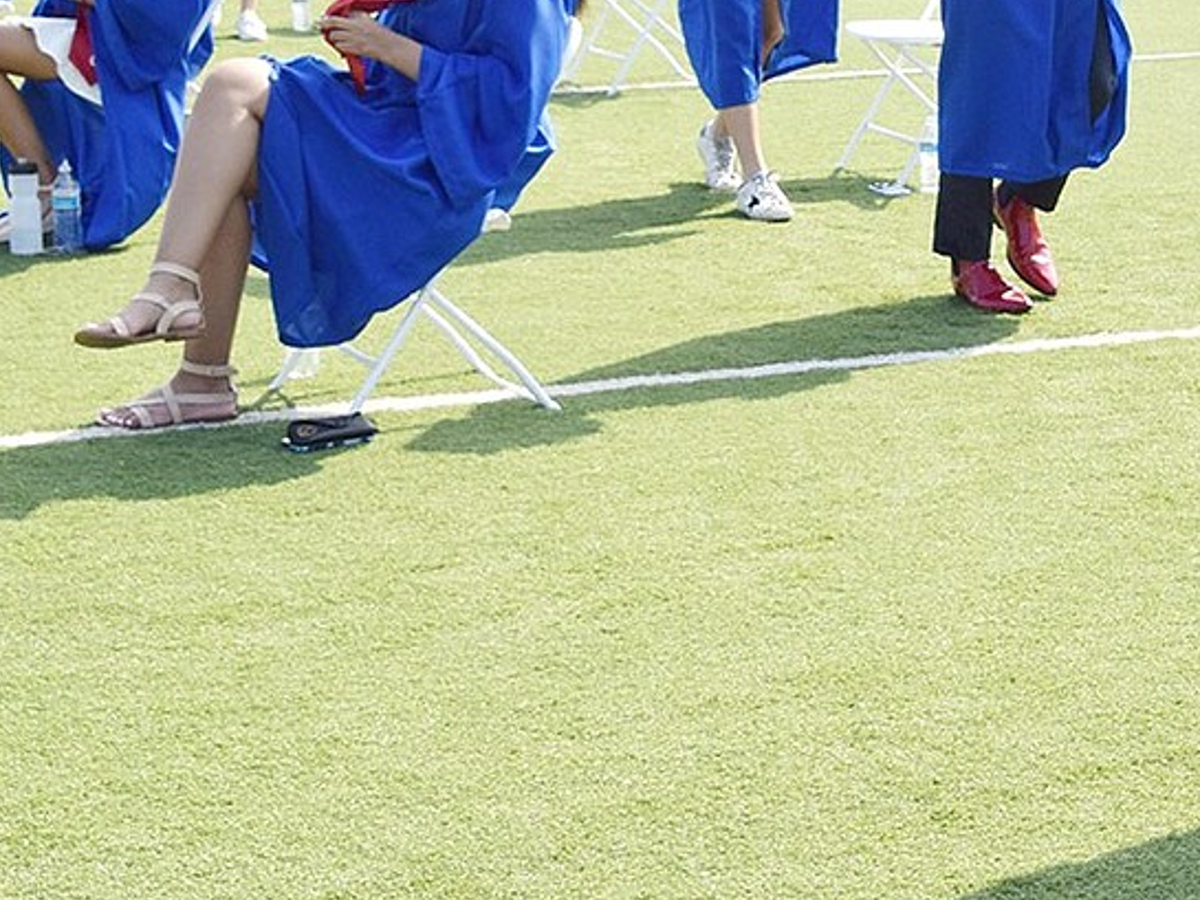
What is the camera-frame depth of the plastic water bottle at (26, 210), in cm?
842.2
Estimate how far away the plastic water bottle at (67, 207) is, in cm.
850.8
